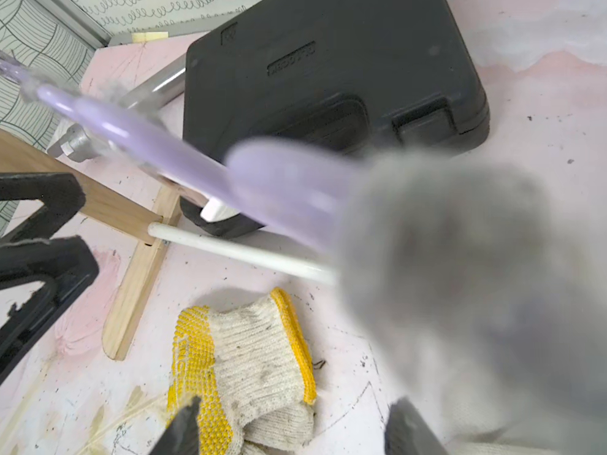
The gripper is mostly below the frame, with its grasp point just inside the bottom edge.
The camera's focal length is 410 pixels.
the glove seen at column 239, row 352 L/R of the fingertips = left
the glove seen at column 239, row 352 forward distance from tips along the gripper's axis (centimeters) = 15
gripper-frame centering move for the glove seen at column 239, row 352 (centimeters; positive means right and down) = (-4, 14)
